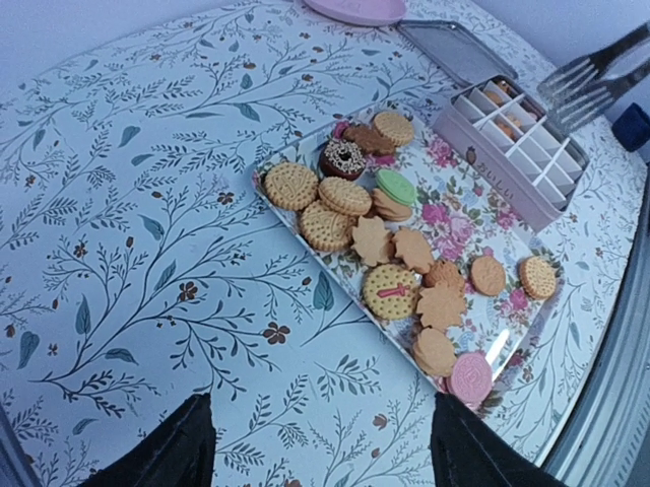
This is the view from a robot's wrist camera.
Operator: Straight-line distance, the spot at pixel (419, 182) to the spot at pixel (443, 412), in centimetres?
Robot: roughly 29.1 cm
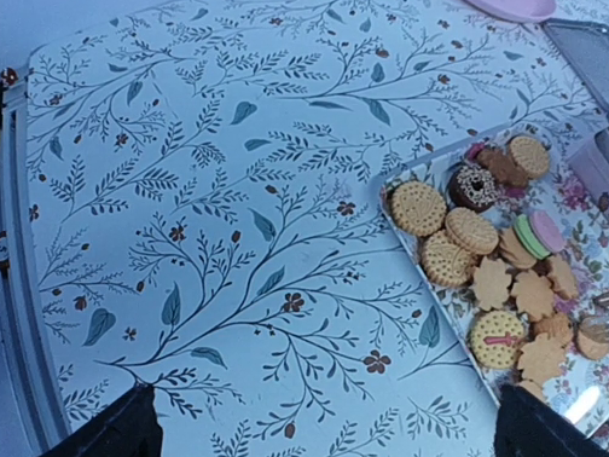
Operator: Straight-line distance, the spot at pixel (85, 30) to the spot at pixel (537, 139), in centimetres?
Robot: roughly 52.9 cm
